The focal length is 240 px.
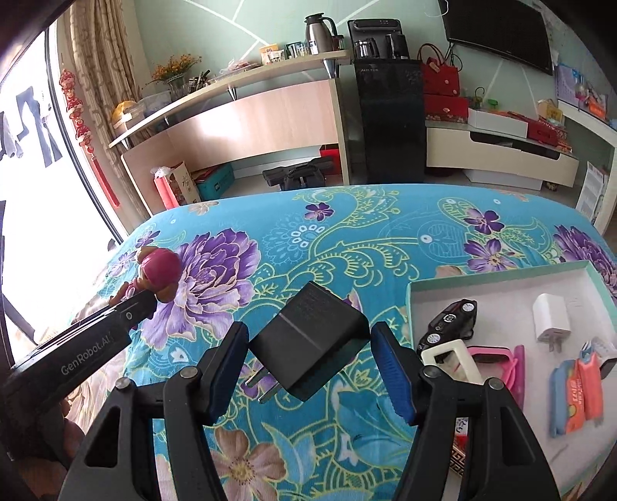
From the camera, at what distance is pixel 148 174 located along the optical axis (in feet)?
3.835

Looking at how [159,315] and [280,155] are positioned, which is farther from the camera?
[280,155]

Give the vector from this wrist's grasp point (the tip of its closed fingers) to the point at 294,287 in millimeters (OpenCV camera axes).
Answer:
(-15, -12, 129)

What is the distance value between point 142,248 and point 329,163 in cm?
125.4

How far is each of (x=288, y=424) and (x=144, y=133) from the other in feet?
5.973

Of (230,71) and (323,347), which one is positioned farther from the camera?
(230,71)

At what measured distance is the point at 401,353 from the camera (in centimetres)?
8.3

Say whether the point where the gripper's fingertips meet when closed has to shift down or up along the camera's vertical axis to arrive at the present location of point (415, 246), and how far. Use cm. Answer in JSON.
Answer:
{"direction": "up", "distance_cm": 5.9}

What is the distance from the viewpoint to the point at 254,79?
0.996 m

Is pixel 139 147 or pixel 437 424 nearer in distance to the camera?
pixel 437 424

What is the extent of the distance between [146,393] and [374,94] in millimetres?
1227

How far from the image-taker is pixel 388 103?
2.898ft

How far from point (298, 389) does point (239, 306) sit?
17.0 centimetres

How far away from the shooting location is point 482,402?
0.054 meters

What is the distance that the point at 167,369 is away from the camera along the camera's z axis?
0.662ft

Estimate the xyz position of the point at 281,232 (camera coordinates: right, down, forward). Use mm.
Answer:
(-36, -46, 328)

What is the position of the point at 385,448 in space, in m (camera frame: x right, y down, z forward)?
(0.056, 0.132, 0.125)

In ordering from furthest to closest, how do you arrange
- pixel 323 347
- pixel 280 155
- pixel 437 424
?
1. pixel 280 155
2. pixel 323 347
3. pixel 437 424

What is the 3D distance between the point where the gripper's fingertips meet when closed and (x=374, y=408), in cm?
9.2

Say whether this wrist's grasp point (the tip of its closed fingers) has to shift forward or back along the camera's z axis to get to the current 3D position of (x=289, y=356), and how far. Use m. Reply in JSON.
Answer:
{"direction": "back", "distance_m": 0.026}

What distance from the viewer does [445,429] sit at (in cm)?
4.4

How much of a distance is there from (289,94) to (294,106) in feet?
0.272

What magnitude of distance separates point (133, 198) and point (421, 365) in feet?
5.474

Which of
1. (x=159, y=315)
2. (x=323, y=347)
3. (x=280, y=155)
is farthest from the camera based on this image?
(x=280, y=155)

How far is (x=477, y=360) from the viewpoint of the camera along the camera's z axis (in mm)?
143

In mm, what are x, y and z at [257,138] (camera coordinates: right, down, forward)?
(-306, -783, 1286)

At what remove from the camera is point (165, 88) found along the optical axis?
1.098m
